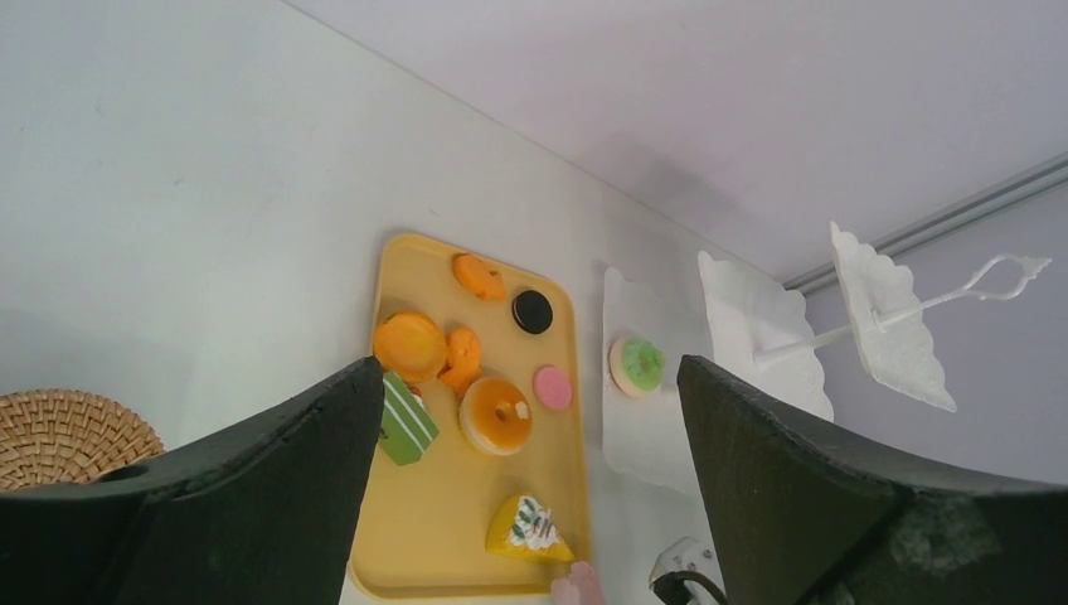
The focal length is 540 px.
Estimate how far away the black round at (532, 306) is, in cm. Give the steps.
Actual span ≈ 4.7 cm
Edge pixels: (532, 290), (532, 333)
Apparent span = 333 - 290 = 43 px
Distance from the camera = focal length * actual span / apparent span = 540 * 4.7 / 43 = 59.0 cm
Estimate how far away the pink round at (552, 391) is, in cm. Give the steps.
Actual span ≈ 4.4 cm
Edge pixels: (552, 366), (552, 409)
Apparent span = 409 - 366 = 43 px
Distance from the camera = focal length * actual span / apparent span = 540 * 4.4 / 43 = 55.3 cm
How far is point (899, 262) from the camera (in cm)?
84.8
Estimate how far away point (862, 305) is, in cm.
45.6
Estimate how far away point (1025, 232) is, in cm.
72.6
